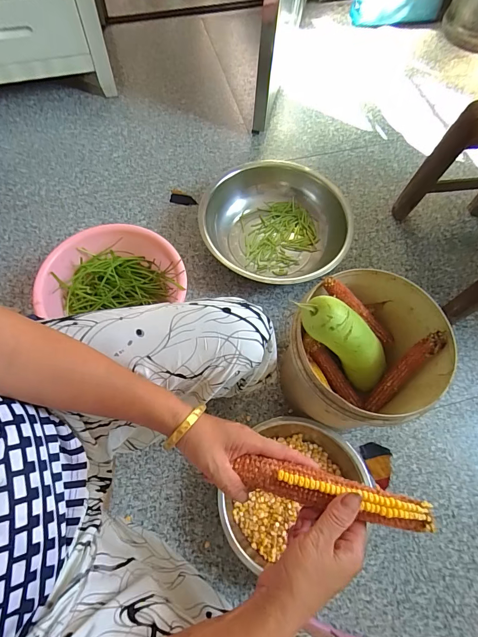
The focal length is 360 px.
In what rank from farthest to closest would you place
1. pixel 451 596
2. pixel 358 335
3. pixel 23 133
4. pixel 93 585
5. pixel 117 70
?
pixel 117 70 > pixel 23 133 > pixel 451 596 > pixel 358 335 > pixel 93 585

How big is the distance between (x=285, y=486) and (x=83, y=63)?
1.31 metres

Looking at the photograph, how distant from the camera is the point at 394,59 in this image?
141.5cm

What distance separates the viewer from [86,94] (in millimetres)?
1196

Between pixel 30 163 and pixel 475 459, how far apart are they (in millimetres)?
1397

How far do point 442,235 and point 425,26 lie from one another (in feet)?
3.61

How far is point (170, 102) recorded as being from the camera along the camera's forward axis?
1265 mm

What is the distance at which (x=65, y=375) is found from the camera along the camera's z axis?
0.32 meters

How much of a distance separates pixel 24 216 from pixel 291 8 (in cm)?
129.3

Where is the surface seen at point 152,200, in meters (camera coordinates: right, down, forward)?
(-0.254, -0.337, 1.036)

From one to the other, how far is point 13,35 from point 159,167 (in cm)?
50.0

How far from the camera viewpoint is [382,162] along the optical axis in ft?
3.84

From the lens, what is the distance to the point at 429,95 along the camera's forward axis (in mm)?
1367

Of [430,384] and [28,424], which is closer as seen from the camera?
[28,424]

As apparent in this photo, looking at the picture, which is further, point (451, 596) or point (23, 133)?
point (23, 133)

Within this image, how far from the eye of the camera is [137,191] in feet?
3.42

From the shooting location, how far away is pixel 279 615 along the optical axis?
0.863 ft

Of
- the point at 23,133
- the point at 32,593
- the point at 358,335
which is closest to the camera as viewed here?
the point at 32,593

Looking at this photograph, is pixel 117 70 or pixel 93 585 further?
pixel 117 70

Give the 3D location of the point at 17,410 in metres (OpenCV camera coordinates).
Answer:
(-0.202, 0.084, 0.314)

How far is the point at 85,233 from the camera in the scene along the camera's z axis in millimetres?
836

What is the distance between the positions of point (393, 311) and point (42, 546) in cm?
66.0

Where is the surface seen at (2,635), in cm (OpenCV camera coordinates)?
(-18.3, 24.5, 26.0)
